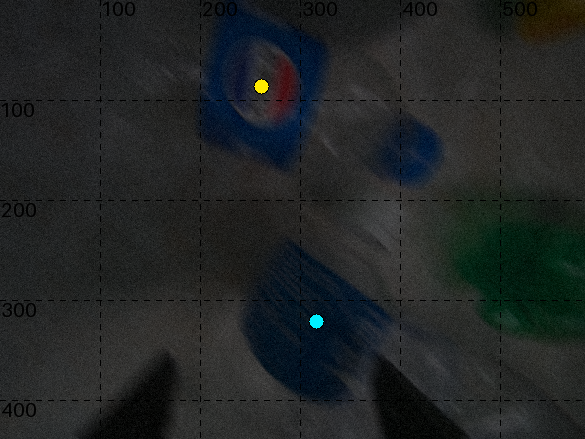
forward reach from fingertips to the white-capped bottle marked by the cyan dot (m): 0.01
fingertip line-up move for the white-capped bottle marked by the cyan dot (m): right by 0.02, up by 0.01
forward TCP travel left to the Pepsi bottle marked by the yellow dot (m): 0.04
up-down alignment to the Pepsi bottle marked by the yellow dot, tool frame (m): up by 0.09
